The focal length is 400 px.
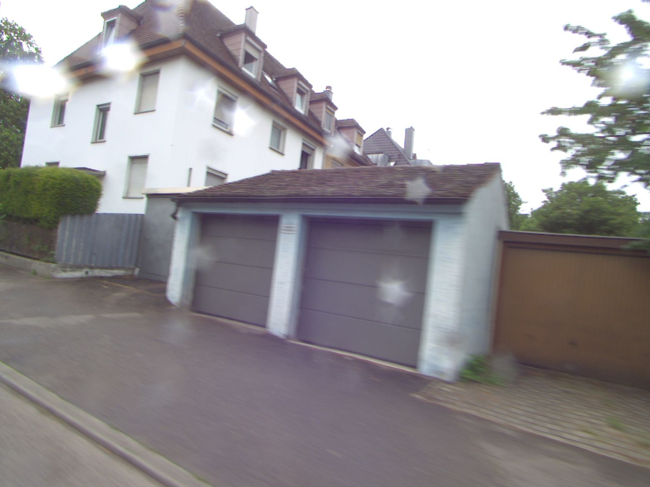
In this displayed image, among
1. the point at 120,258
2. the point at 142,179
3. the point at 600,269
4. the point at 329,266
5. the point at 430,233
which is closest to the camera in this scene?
the point at 430,233

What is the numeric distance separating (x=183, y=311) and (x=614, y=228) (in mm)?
15849

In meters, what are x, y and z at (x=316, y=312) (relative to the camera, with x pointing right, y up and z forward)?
(-0.14, -1.17, 6.98)

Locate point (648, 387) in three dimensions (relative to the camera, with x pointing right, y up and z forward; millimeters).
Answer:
(5588, -2404, 6902)

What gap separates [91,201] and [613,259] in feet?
36.8

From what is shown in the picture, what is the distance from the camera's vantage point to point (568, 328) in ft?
25.0

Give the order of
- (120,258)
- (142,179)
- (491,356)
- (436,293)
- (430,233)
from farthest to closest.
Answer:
(142,179) > (120,258) > (491,356) > (430,233) > (436,293)

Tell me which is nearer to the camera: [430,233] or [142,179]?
[430,233]

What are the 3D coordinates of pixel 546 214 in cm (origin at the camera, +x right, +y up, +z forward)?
(901, 111, 1641)

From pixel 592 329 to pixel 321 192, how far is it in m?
5.58

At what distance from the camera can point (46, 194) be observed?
9.31 metres

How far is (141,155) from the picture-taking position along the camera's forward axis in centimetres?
1360

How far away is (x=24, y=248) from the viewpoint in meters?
9.95

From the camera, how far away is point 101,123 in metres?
15.4

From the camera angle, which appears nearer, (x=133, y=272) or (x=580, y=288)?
(x=580, y=288)

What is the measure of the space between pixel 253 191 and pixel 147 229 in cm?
417

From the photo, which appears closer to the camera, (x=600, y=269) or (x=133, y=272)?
(x=600, y=269)

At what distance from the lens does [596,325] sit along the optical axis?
739cm

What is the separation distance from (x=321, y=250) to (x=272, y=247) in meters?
1.11

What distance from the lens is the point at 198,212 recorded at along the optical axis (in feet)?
27.5

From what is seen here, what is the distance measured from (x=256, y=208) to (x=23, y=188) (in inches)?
257

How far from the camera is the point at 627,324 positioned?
7168 mm

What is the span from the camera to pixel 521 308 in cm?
803
